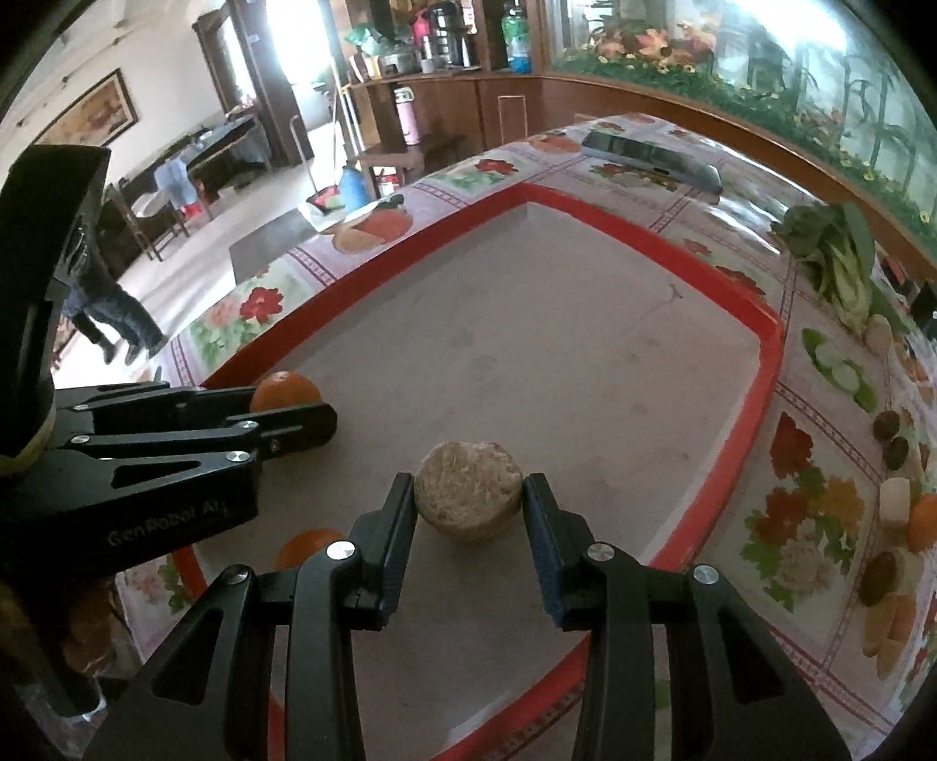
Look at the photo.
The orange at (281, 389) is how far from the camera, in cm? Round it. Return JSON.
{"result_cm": 14}
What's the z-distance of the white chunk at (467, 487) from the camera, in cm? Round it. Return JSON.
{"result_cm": 11}
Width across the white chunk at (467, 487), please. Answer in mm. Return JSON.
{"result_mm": 34}
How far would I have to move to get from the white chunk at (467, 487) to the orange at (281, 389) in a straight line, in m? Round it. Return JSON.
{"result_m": 0.09}
